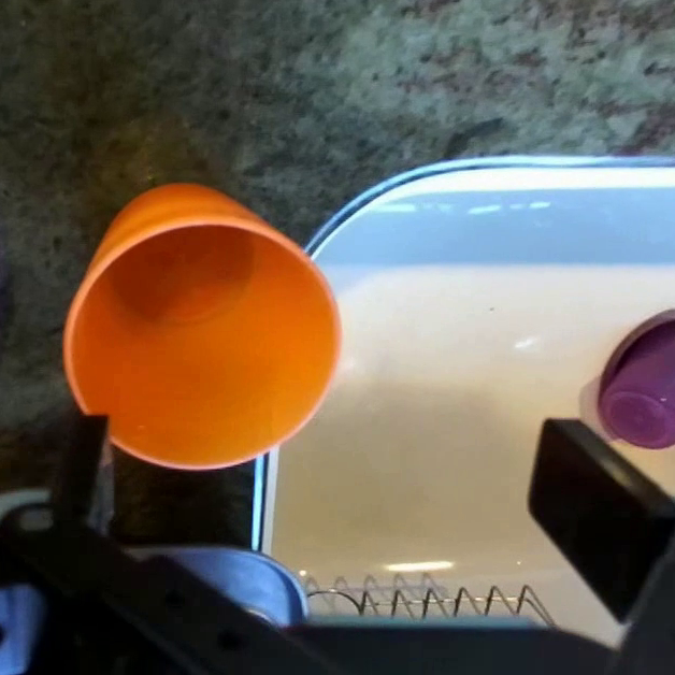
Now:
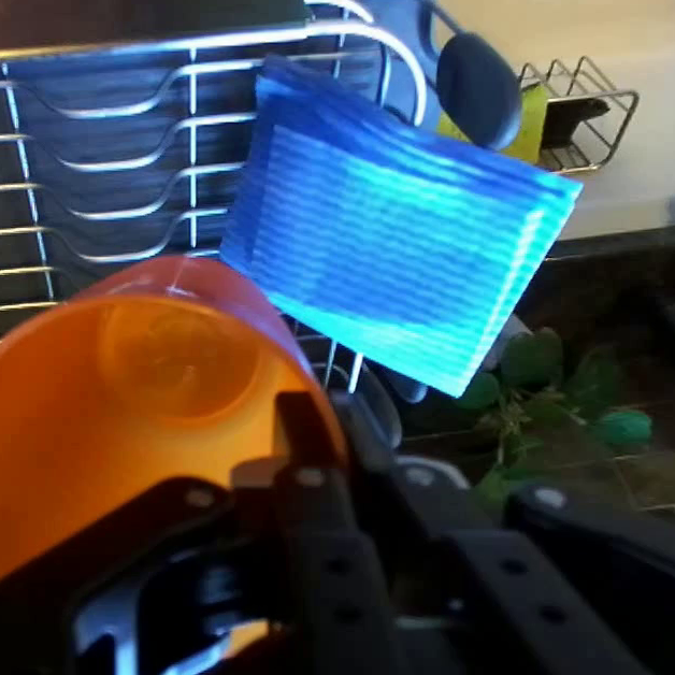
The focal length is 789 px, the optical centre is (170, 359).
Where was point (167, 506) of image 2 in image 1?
on the gripper
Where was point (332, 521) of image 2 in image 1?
on the gripper
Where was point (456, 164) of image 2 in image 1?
out of view
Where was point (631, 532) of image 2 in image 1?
on the gripper
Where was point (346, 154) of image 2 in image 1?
out of view
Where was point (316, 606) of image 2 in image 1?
on the gripper
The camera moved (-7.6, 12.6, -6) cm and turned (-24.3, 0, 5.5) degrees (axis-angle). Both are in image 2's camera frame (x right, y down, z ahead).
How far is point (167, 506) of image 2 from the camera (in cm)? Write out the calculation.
Same point in image 1: it moves with the camera, so can't triangulate
Estimated depth ≈ 11.7 cm
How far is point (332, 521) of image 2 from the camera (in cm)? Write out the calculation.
Same point in image 1: it moves with the camera, so can't triangulate
Estimated depth ≈ 11.1 cm
